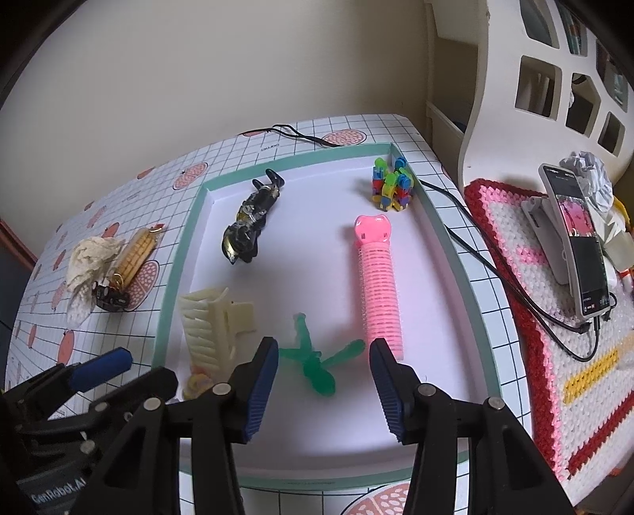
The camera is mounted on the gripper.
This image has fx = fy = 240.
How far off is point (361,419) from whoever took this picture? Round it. I'd say 13 centimeters.
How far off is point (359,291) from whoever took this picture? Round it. I'd say 18 centimeters.
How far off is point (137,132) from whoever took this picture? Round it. I'd say 38 centimeters.
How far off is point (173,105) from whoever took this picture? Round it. I'd say 36 centimeters.
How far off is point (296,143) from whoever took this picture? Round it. I'd say 33 centimeters.
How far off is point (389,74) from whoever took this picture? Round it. I'd say 34 centimeters.
